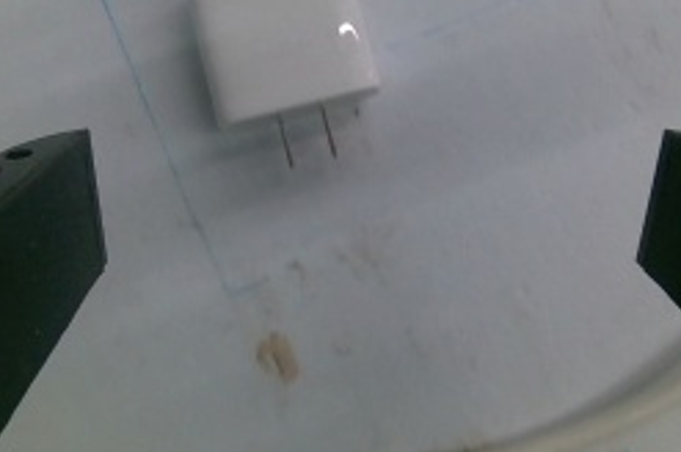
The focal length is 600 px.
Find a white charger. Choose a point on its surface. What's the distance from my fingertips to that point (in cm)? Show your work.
Where the fingertips would meet: at (368, 188), depth: about 11.4 cm
White charger: at (279, 26), depth: about 16.4 cm
Ahead = object depth - fingertip depth = 16.4 - 11.4 = 5.0 cm
Right of the fingertips: about -2.0 cm
Down from the fingertips: about -4.1 cm
Total distance = sqrt(ahead^2 + right^2 + down^2) = sqrt(5.0^2 + (-2.0)^2 + (-4.1)^2) = 6.8 cm
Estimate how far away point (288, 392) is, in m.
0.18
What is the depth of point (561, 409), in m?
0.18
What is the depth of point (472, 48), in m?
0.19
